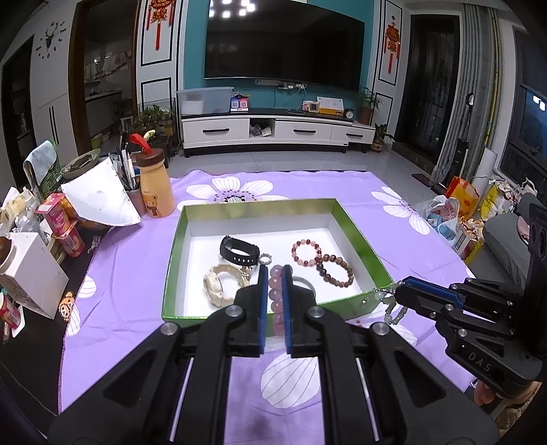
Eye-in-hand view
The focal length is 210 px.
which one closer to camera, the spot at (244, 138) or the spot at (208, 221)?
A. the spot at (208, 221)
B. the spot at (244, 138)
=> A
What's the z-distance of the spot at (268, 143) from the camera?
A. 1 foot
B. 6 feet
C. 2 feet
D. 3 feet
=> B
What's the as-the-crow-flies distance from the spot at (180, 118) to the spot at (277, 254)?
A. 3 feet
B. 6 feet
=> B
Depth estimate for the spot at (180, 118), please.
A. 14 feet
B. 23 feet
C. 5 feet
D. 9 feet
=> C
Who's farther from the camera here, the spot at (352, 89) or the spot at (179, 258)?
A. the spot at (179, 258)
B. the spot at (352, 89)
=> B
